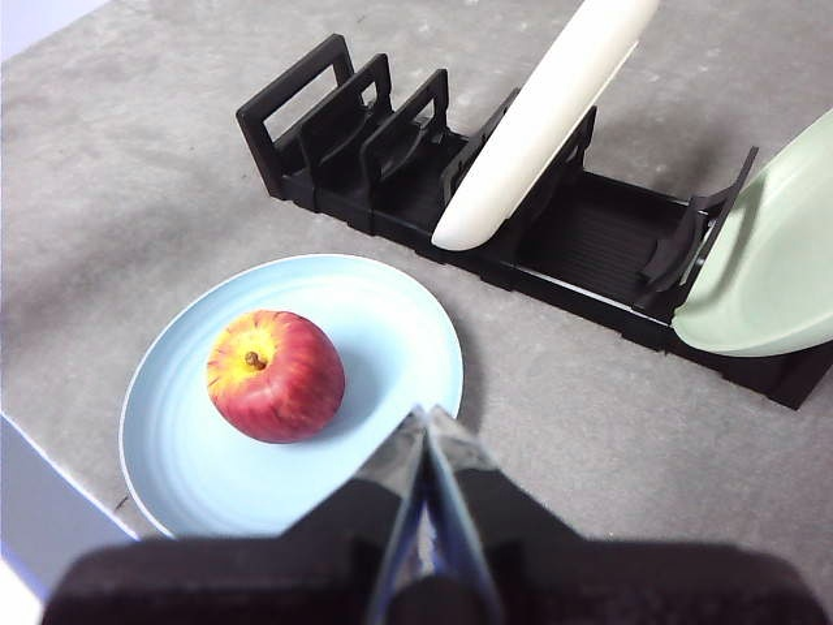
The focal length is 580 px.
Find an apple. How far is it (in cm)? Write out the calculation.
Pixel: (273, 370)
Edge pixels: (226, 327), (324, 425)
Span in pixels = √((324 − 226)² + (425 − 327)²) = 139 px
Real span ≈ 7.4 cm
Depth = focal length × real span ÷ span in pixels = 580 × 7.4 ÷ 139 = 30.9 cm
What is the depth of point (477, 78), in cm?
55.2
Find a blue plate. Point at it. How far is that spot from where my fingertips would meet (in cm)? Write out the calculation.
Where the fingertips would meet: at (426, 424), depth ≈ 13.4 cm
Blue plate: at (201, 478), depth ≈ 33.4 cm
Ahead = object depth − fingertip depth = 33.4 − 13.4 = 20.0 cm
Right of the fingertips ≈ -12.8 cm
Down from the fingertips ≈ 6.9 cm
Straight-line distance = √(ahead² + right² + down²) = √(20.0² + (-12.8)² + 6.9²) = 24.7 cm
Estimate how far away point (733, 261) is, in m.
0.370
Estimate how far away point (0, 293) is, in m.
0.446
